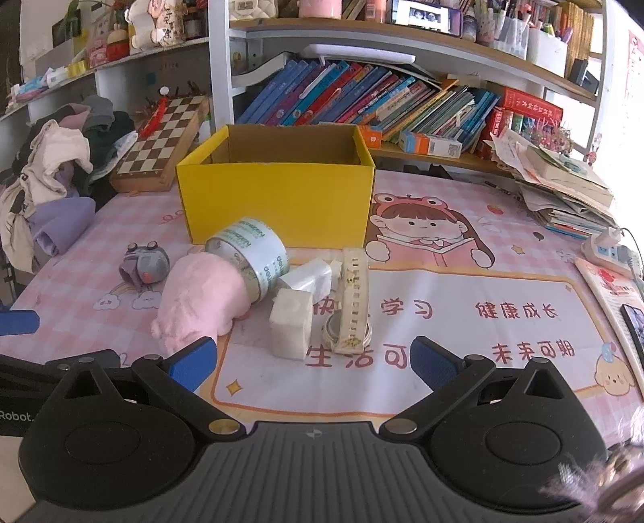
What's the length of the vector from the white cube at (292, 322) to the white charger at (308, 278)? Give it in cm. Approximately 6 cm.
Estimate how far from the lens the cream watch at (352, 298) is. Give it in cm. Somewhere near 23 cm.
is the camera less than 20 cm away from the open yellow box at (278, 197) No.
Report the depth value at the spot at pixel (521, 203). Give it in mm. It's 548 mm away.
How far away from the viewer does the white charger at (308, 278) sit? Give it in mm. 288 mm from the camera.
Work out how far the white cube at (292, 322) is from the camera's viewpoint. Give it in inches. Roughly 9 in from the viewpoint.
